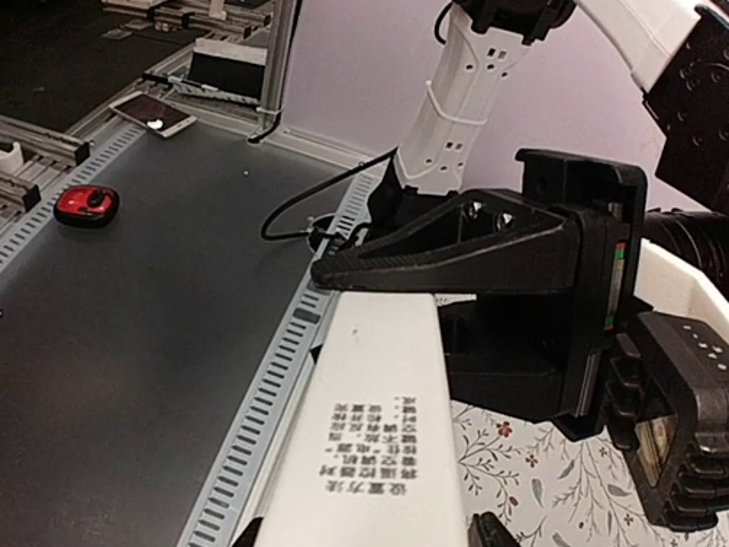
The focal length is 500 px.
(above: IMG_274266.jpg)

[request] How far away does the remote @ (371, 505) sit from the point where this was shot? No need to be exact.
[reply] about 69 mm
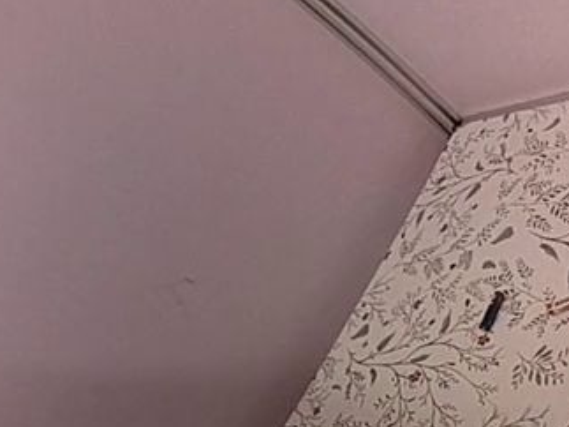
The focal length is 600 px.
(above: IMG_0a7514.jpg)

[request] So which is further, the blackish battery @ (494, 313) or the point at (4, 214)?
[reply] the point at (4, 214)
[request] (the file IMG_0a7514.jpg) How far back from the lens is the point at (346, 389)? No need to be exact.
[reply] about 696 mm
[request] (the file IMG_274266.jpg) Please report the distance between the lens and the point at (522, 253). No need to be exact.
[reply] about 137 mm
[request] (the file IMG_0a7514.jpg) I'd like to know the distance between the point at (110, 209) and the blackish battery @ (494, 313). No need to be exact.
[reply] about 471 mm
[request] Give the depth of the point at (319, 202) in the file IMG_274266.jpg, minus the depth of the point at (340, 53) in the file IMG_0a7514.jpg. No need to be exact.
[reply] -213 mm
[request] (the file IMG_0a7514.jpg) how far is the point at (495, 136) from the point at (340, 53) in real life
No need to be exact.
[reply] about 264 mm
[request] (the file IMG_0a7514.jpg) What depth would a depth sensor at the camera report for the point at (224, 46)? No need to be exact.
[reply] about 813 mm
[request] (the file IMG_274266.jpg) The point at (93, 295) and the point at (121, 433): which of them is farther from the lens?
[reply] the point at (93, 295)
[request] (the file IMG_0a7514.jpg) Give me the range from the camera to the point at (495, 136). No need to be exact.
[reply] about 776 mm
